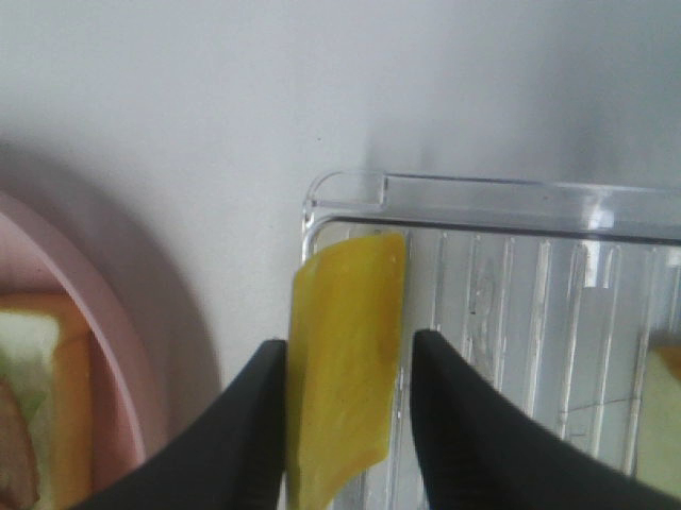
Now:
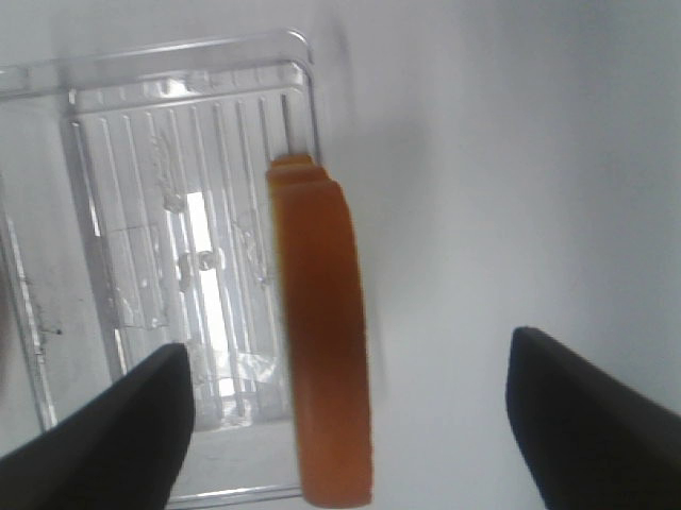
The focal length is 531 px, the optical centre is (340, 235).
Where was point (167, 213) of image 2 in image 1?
hidden
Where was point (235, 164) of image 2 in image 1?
[586, 330]
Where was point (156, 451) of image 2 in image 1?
on the gripper
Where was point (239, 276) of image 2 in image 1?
hidden
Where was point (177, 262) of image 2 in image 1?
hidden
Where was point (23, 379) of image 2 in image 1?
out of view
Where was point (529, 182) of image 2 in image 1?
out of view
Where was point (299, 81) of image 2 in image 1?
out of view
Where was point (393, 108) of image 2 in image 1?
out of view
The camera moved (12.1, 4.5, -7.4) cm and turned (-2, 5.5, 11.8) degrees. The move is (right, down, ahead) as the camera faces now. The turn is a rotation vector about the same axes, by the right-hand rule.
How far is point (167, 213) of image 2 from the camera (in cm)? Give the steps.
Same point in image 1: hidden, so can't triangulate
Estimated depth ≈ 26.7 cm
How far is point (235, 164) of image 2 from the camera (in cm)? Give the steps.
Same point in image 1: (586, 330)
Lens distortion: small
Corrected for the turn = (586, 330) rotated by (2, -5.5, -11.8) degrees = (538, 263)
Parallax in x = 538 - 235 = 303 px
Pixels from centre = 538 - 340 = 198 px
Depth = (focal length · move right - pixels from centre · move ahead) / parallax = (531 · 12.1 - 198 · (-7.4)) / 303 = (6425.1 - (-1465.2)) / 303 = 7890.3 / 303 = 26.0 cm
